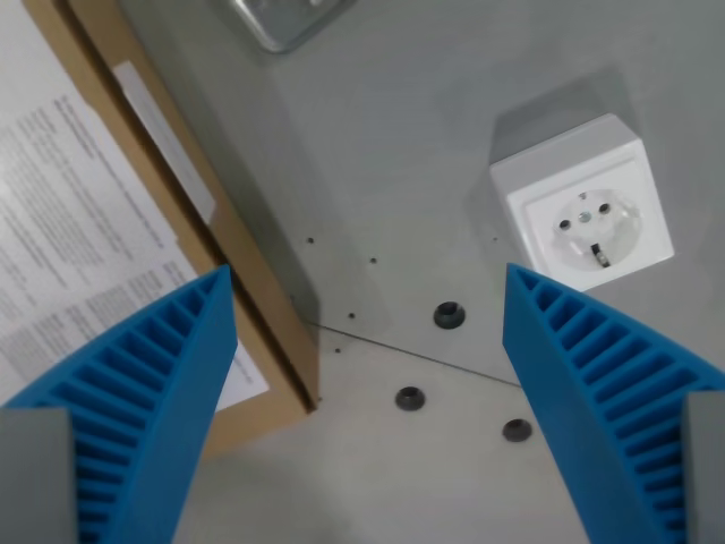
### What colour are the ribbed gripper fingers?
The ribbed gripper fingers are blue.

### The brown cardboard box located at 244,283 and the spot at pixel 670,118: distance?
22.2 cm

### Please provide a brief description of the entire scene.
The photo looks down on a grey surface with several small holes and a thin dark seam. A brown cardboard item bearing printed paper lies on the left, a white electrical socket stands on the right, and part of a metallic object is visible at the top. Two blue ribbed gripper fingers extend into view from the lower left and lower right.

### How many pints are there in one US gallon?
Eight pints

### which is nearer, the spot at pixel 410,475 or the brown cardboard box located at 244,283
the brown cardboard box located at 244,283

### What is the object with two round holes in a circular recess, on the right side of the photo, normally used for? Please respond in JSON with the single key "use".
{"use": "supplying mains electricity to devices that are plugged into it"}

